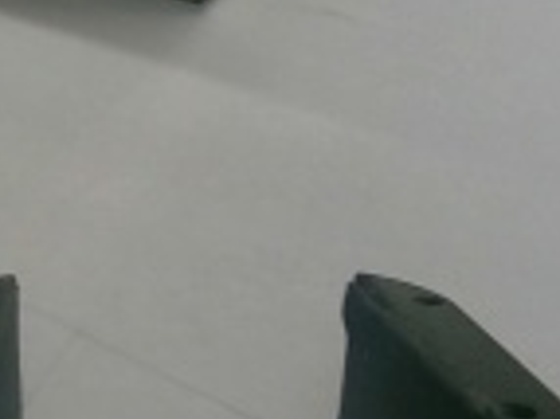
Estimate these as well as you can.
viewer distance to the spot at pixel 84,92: 210 mm.
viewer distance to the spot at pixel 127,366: 163 mm.
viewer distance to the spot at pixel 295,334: 169 mm.
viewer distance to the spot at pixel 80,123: 203 mm.
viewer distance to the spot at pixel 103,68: 216 mm.
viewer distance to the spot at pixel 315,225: 186 mm.
